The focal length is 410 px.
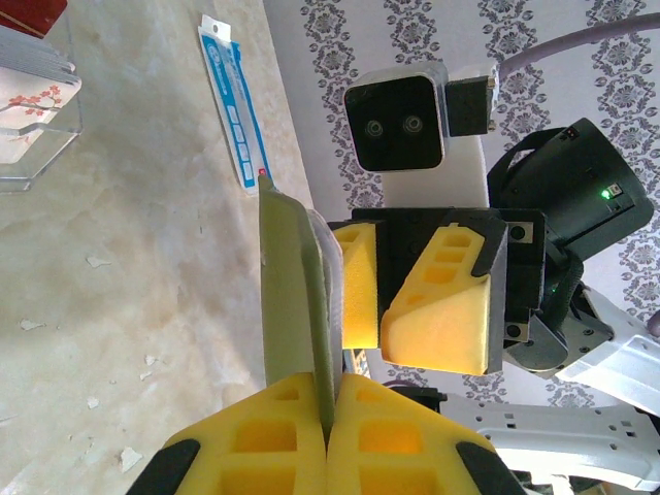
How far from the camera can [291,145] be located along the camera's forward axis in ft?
1.97

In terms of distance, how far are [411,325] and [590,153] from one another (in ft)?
0.53

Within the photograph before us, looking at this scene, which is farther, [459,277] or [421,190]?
[421,190]

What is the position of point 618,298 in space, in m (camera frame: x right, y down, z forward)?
(0.467, 0.075, 0.635)

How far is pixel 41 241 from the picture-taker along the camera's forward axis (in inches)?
8.12

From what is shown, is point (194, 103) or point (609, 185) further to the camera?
point (194, 103)

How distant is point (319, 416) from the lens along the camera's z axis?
0.236 feet

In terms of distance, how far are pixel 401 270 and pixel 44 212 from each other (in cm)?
18.7

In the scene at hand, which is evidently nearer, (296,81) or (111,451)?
(111,451)

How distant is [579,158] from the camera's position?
214 millimetres

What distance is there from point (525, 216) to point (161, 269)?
234 millimetres

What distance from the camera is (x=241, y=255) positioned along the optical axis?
40.1 centimetres

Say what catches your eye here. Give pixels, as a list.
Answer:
- clear plastic stand (46, 143)

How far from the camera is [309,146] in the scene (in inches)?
27.94

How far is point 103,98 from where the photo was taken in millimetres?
266

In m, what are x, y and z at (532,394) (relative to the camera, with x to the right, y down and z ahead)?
(0.371, 0.254, 0.711)

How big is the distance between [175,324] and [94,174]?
4.49 inches

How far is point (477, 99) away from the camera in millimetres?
165
